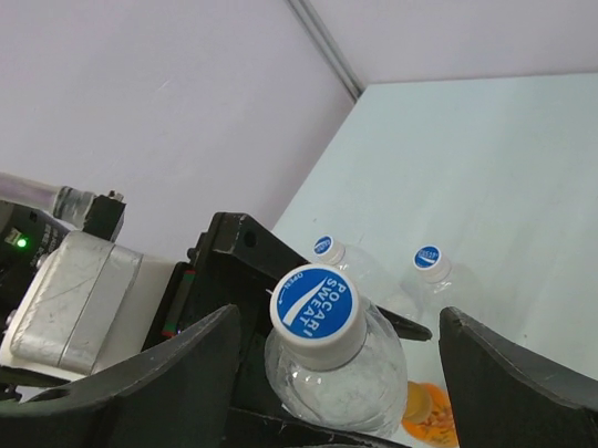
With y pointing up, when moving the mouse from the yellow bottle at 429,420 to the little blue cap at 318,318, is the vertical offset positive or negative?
Positive.

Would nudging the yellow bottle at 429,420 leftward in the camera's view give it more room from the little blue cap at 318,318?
No.

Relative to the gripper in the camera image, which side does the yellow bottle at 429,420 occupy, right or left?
Right.

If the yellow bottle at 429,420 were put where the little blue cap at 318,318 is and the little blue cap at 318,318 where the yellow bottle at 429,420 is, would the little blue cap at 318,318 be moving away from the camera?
Yes.

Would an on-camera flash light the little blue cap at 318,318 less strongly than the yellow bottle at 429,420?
No.

